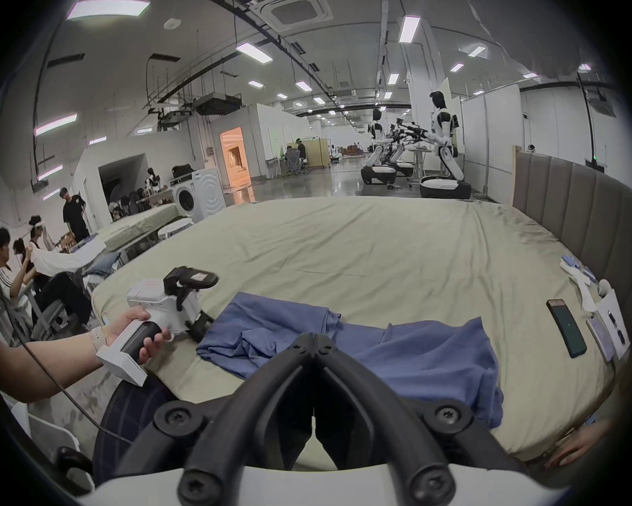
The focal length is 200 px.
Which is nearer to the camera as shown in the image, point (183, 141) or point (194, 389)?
point (194, 389)

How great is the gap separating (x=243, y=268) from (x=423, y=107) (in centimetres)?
653.6

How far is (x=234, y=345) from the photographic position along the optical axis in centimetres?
27.9

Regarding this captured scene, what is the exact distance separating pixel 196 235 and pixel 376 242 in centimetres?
85.1

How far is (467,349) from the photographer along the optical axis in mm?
215

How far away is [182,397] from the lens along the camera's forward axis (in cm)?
19.3

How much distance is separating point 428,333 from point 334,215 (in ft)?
2.131

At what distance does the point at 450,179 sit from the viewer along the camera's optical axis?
84.39 inches

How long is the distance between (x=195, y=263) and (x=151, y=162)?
743.4 centimetres

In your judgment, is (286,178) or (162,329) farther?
(286,178)

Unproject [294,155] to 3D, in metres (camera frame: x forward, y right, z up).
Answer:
(6.596, -0.781, 3.580)

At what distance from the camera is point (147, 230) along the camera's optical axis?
53.76 inches

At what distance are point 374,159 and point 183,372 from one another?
4.241m

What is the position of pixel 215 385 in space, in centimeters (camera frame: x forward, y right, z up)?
(22.3, -14.8, -19.8)

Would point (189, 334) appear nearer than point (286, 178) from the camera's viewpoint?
Yes

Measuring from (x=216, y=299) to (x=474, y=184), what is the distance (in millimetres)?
4341

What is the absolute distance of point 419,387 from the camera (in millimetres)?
192

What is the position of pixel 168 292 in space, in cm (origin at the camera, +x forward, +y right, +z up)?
(26.3, -24.7, -6.6)

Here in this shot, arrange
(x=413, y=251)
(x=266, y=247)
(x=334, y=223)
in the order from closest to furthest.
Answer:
1. (x=413, y=251)
2. (x=266, y=247)
3. (x=334, y=223)

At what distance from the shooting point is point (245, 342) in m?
0.282

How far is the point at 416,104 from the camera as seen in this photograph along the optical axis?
4157 mm

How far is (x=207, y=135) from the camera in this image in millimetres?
6307

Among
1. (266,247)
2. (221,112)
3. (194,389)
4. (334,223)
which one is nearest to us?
(194,389)
